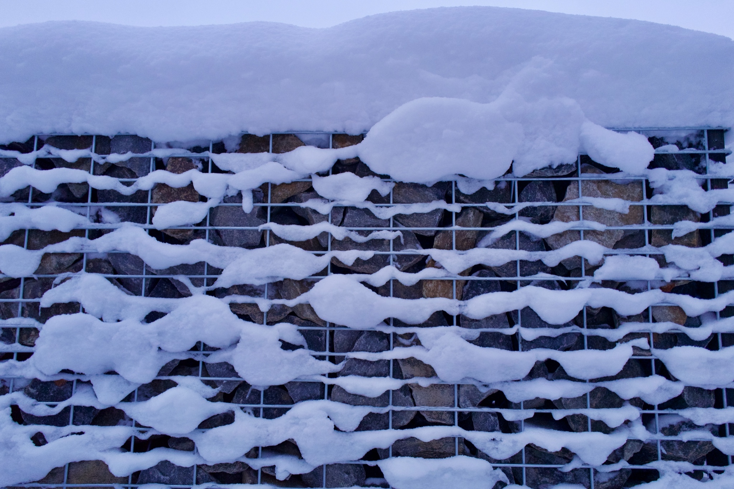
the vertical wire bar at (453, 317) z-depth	81.5 cm
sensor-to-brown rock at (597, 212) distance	83.0 cm
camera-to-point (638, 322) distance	81.6 cm
